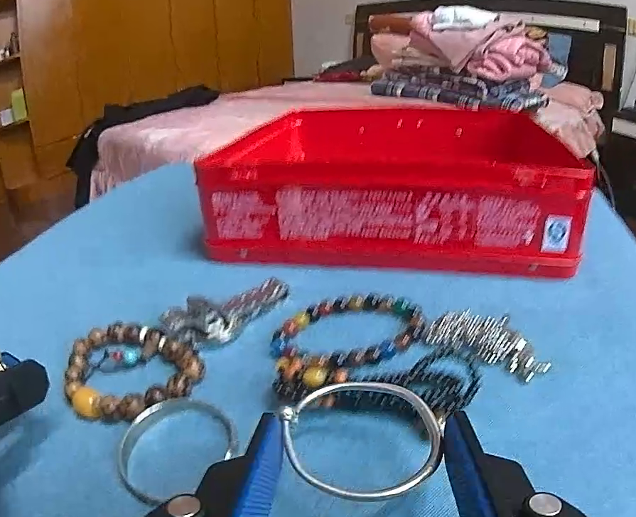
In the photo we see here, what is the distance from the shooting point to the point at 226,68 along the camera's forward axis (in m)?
3.361

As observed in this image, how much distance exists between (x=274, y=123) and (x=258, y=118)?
0.840m

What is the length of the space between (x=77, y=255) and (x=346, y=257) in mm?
236

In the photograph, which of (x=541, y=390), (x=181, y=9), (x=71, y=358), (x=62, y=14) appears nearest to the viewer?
(x=541, y=390)

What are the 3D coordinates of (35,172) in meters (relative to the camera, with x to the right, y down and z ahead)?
(-2.100, -0.694, 2.716)

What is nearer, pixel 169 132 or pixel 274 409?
pixel 274 409

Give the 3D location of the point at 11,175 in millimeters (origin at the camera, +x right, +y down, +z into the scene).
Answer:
(-2296, -688, 2633)

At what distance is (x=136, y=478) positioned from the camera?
0.138 metres

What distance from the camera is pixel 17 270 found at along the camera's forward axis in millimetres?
331

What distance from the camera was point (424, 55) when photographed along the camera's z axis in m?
1.409

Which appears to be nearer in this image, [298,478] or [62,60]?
[298,478]

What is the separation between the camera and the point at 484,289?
23.4 cm

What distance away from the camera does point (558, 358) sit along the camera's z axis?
0.175m

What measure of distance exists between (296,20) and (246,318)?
397.8 cm

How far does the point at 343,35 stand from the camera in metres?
3.194

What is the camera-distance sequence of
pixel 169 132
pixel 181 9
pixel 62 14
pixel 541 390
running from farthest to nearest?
pixel 181 9 → pixel 62 14 → pixel 169 132 → pixel 541 390

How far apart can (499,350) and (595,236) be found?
18.7cm

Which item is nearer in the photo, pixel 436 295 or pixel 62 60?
pixel 436 295

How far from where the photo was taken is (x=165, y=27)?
113.80 inches

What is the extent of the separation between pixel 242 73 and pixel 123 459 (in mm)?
3771

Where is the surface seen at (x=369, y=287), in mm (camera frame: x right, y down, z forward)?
(29, 16, 245)

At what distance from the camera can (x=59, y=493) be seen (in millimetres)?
130

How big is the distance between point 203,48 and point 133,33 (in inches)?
24.36
